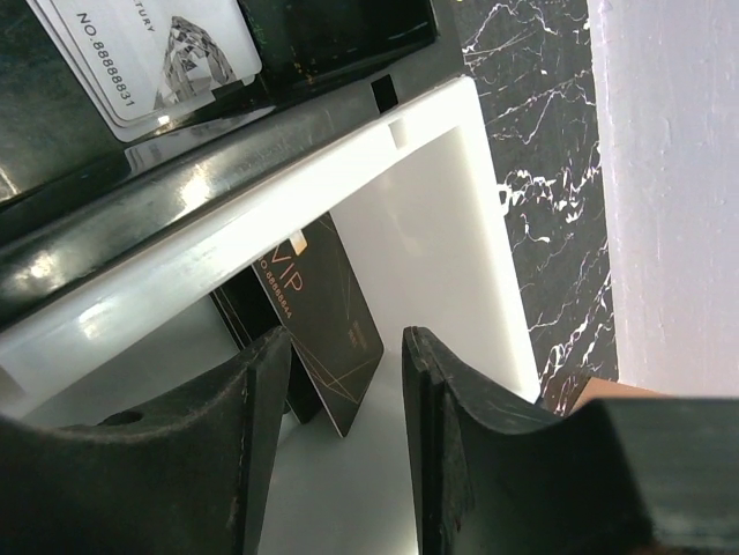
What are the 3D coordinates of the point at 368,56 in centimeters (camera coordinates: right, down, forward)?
(0.0, -6.4, 12.8)

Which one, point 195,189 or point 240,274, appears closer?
point 195,189

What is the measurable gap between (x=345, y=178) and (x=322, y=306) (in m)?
0.086

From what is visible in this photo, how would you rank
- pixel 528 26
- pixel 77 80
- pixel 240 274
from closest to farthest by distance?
pixel 77 80 → pixel 240 274 → pixel 528 26

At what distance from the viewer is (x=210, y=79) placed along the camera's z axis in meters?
0.146

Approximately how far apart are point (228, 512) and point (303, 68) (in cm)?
12.9

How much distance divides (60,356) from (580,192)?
39.2cm

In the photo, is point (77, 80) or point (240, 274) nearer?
point (77, 80)

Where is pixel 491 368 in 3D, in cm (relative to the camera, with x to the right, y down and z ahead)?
(4.5, 3.2, 16.8)

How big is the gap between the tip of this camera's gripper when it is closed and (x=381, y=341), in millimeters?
61

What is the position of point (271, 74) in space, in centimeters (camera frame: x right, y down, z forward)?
(-3.4, -7.2, 15.8)

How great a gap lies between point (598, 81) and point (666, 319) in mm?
250

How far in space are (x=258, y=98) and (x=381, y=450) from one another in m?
0.133

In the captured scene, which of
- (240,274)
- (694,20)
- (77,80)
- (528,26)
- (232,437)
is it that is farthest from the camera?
(694,20)

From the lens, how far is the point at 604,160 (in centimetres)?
40.9

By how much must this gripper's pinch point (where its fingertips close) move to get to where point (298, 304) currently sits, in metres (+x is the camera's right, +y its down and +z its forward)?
(-0.018, -0.009, 0.014)

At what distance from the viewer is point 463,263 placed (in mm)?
148

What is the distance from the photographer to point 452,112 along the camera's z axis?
118mm

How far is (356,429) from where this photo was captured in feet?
0.582

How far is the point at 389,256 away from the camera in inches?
6.72

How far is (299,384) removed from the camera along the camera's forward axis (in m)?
0.182

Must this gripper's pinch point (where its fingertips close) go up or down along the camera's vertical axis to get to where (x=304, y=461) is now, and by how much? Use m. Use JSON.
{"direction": "down", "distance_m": 0.052}

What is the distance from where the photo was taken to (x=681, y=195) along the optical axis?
39.8cm

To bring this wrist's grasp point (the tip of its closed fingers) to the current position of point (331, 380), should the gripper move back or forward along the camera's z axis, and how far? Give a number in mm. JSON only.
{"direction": "forward", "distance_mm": 26}

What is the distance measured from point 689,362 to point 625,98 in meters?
0.278

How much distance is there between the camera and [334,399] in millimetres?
175

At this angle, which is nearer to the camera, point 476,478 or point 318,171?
point 476,478
